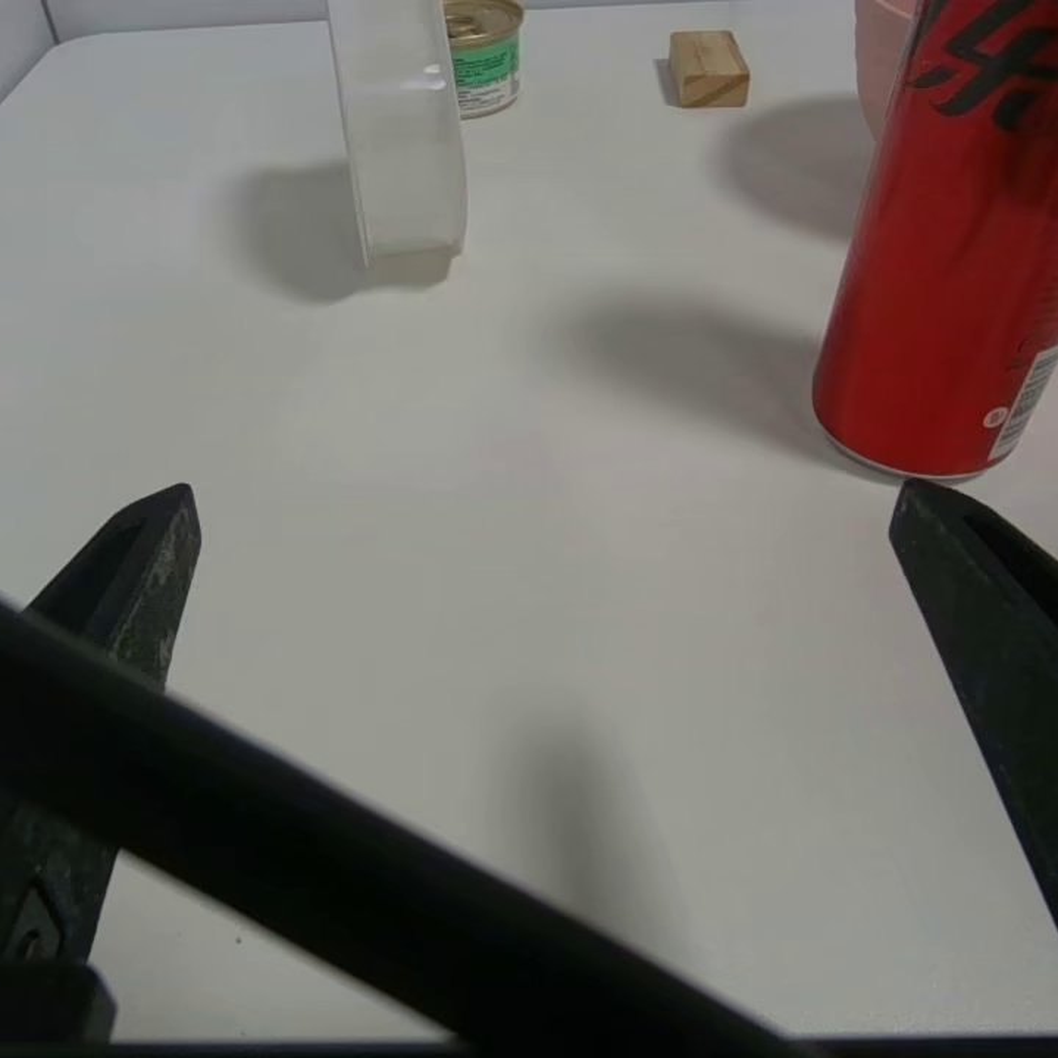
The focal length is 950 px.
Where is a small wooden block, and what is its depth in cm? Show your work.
Pixel: (709, 68)
Opposite edges: (669, 69), (747, 69)
Size in the image = 747 - 669 = 78 px
Actual size ≈ 3.5 cm
Depth = focal length · actual size / size in the image = 950 · 3.5 / 78 = 42.6 cm
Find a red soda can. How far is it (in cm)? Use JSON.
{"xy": [1048, 83], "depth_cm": 18.2}
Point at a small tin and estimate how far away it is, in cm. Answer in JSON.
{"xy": [500, 78], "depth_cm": 43.6}
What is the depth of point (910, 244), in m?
0.217
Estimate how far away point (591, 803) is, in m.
0.192
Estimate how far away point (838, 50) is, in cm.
48.3
